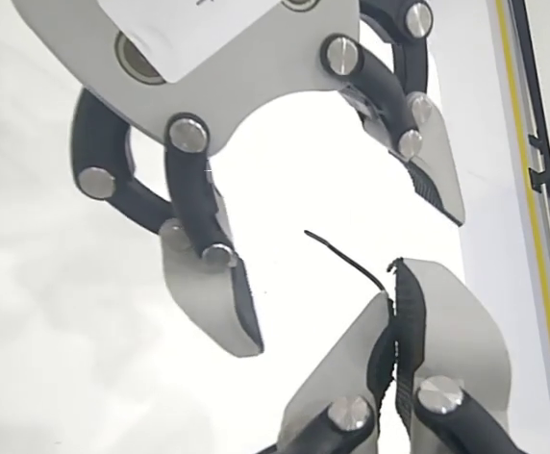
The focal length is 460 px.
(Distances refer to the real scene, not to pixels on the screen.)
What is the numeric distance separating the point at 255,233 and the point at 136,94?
259 millimetres

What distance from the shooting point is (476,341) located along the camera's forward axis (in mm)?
90

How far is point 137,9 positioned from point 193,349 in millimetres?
244

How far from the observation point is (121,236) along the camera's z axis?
31.8cm

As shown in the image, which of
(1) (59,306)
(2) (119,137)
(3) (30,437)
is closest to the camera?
(2) (119,137)

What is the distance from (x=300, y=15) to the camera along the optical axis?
0.384 feet

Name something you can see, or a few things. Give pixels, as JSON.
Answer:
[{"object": "black zip tie", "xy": [346, 258]}]

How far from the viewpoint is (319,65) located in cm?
12.2

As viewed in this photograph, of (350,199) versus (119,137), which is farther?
(350,199)

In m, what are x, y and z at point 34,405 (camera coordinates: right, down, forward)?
(-0.123, 0.097, 0.263)

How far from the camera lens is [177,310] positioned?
0.320 m

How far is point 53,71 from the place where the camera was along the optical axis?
13.02 inches

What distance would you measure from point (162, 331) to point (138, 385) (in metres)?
0.037

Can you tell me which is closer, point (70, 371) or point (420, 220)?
point (70, 371)

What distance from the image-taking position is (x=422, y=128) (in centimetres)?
15.3

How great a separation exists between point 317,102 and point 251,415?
0.300 metres

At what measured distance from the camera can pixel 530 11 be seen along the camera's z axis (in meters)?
2.373

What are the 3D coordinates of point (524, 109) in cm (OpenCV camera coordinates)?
(138.7, -66.6, 225.7)
